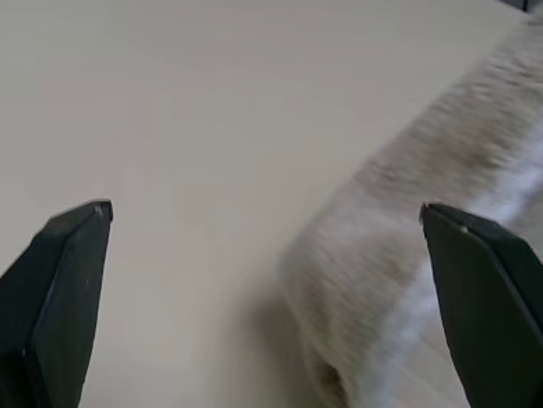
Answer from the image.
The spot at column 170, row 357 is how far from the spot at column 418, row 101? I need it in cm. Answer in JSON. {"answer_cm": 34.3}
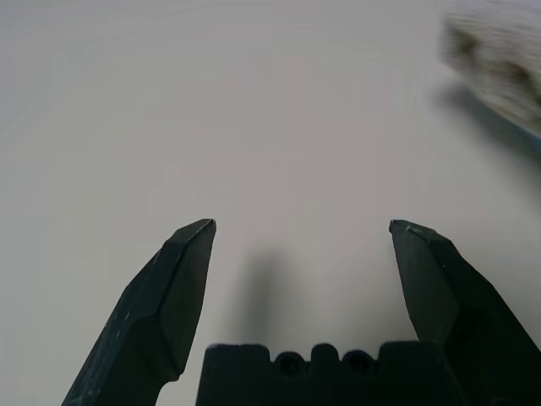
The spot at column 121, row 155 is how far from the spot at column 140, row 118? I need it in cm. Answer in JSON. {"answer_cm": 4.6}
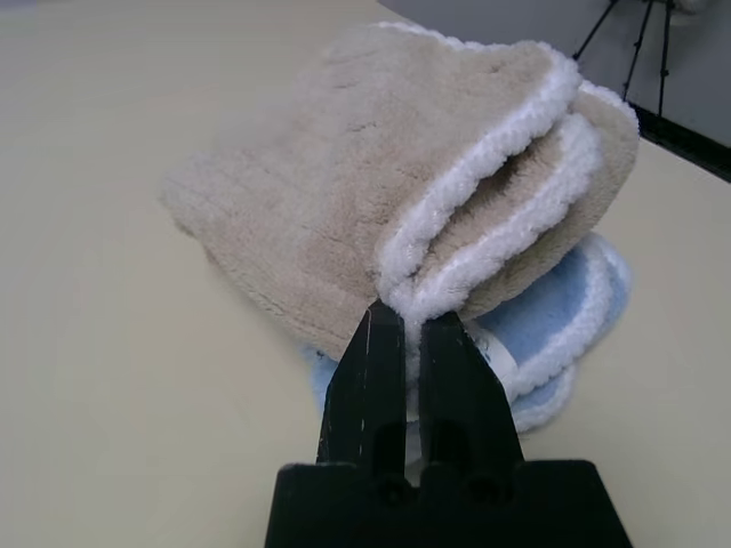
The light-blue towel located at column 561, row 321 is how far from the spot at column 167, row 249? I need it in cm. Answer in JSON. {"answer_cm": 23.5}
